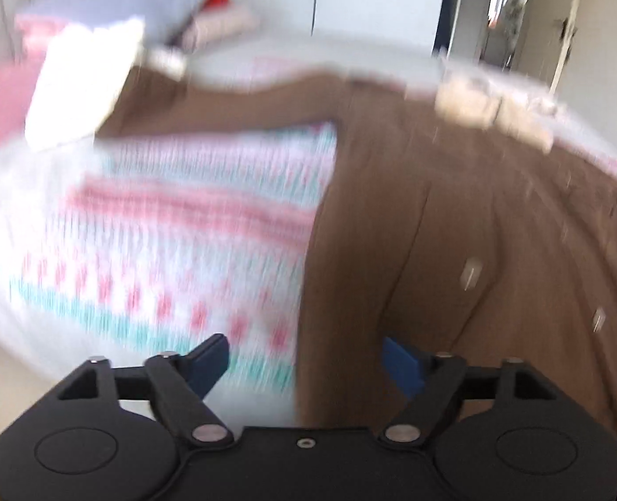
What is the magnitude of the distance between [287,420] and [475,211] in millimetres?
261

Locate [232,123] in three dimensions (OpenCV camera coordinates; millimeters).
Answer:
(-113, -191, 460)

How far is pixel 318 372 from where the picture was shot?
20.1 cm

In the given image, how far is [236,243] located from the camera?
288mm

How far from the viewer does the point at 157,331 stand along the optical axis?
22.2cm

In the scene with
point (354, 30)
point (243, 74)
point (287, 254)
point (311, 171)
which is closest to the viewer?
point (287, 254)

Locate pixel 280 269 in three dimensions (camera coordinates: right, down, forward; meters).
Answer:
(-0.023, 0.016, 0.271)

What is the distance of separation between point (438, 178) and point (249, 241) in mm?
228

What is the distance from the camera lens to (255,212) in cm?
32.0

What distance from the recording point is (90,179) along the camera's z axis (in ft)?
1.130

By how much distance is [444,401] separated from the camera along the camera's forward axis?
0.234ft

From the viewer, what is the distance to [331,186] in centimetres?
31.8

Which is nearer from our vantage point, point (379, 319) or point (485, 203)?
point (379, 319)

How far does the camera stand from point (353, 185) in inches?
12.52

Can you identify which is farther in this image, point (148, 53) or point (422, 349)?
point (148, 53)

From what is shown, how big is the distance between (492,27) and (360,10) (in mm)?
2933

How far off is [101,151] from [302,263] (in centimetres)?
36.3

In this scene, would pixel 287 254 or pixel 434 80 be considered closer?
pixel 287 254

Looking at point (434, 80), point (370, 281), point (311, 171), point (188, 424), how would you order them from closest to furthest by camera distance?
point (188, 424), point (370, 281), point (311, 171), point (434, 80)

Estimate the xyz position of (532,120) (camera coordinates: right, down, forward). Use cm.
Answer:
(50.0, -29.7, 56.9)

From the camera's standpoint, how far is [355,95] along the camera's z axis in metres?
0.542
